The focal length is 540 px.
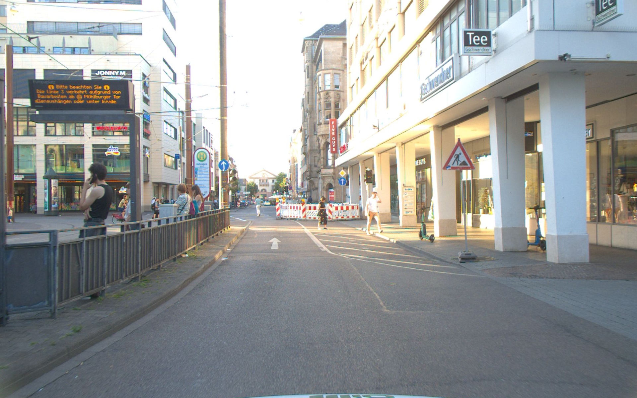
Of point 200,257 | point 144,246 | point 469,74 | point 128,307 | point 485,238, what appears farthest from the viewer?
point 485,238

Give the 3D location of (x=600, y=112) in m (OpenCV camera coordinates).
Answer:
(8.48, -2.43, 16.40)

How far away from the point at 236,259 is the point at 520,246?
779cm

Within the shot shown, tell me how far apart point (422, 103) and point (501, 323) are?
1382 cm

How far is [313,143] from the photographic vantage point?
7982 centimetres

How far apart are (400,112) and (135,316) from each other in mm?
17699

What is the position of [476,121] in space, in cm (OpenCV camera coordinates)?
(574, -267, 2005)

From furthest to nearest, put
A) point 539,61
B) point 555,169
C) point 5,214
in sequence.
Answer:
1. point 555,169
2. point 539,61
3. point 5,214

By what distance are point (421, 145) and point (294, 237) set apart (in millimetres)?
10550

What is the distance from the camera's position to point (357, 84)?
138 ft

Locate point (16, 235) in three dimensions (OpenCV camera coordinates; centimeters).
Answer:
(-334, 41, 582)

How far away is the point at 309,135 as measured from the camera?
7974cm

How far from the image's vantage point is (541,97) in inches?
500

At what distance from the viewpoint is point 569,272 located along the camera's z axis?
1099 centimetres

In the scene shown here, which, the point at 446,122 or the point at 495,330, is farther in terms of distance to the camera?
the point at 446,122

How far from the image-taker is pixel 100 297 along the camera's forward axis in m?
7.43

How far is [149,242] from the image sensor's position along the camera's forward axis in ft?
31.3

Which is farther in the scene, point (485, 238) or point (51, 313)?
point (485, 238)

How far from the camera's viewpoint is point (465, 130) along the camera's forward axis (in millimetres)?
22705

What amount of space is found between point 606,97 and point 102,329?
15.1 m

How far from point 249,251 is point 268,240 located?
13.8 feet

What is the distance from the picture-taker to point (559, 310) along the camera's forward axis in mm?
7609

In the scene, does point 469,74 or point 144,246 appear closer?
point 144,246
